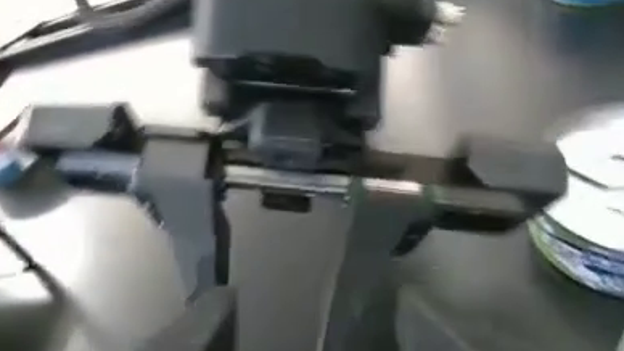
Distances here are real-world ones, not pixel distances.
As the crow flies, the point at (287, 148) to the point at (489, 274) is 5.0 in.
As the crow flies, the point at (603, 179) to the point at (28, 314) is 12.4 in.
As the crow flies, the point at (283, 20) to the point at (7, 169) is 14.6 in.
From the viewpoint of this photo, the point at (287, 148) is 6.6 in away.
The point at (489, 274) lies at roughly 9.4 in from the camera.
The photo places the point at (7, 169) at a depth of 16.2 in.
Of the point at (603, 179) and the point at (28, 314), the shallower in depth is the point at (603, 179).
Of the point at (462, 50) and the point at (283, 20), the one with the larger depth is the point at (462, 50).
